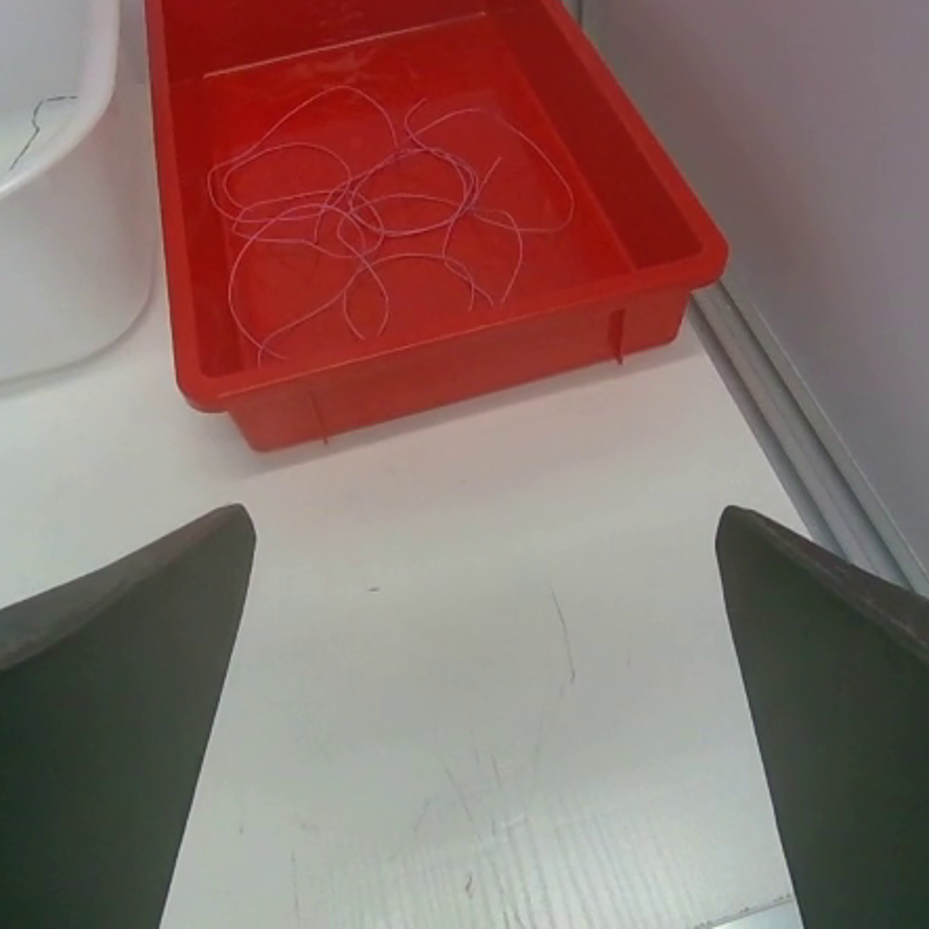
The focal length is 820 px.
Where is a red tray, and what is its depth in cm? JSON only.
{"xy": [441, 15], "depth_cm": 70.1}
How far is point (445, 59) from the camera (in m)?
0.67
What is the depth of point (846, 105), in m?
0.41
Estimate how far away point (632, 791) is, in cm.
35.3
